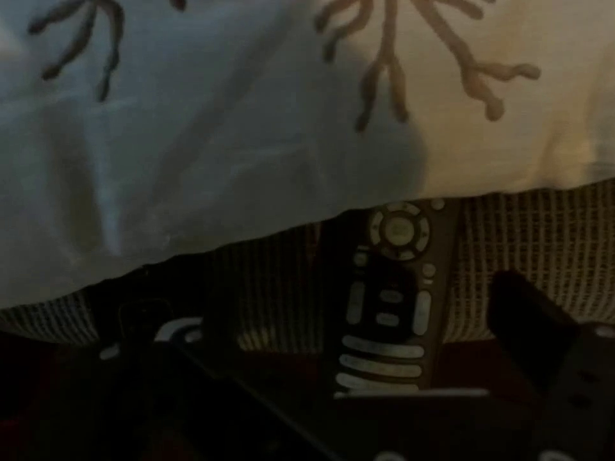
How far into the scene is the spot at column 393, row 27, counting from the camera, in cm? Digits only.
12.3
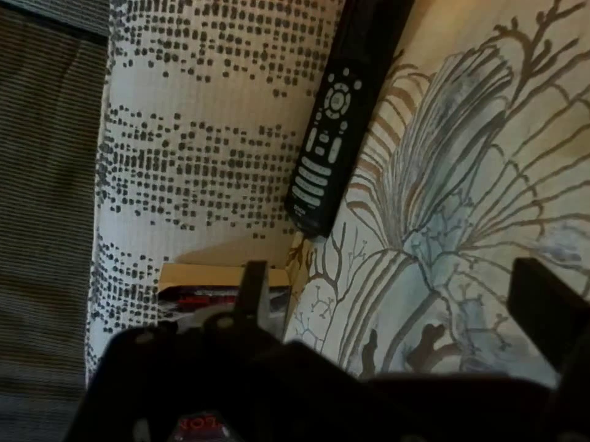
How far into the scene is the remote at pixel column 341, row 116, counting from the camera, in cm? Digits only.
34.1
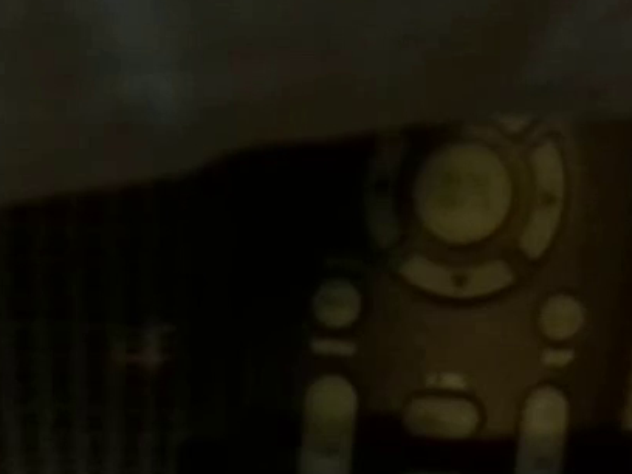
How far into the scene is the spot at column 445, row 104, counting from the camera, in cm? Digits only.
8.2
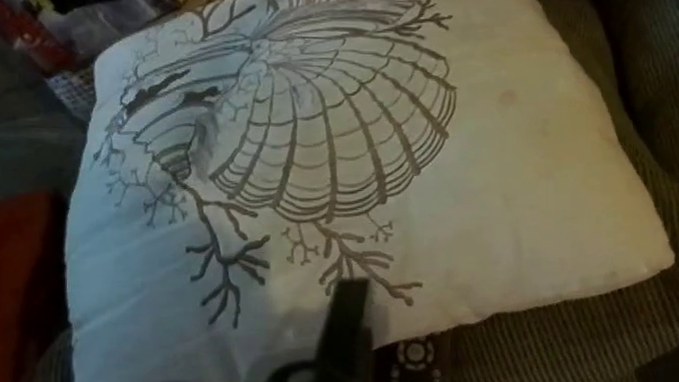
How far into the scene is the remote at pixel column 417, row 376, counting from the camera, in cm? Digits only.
50.6
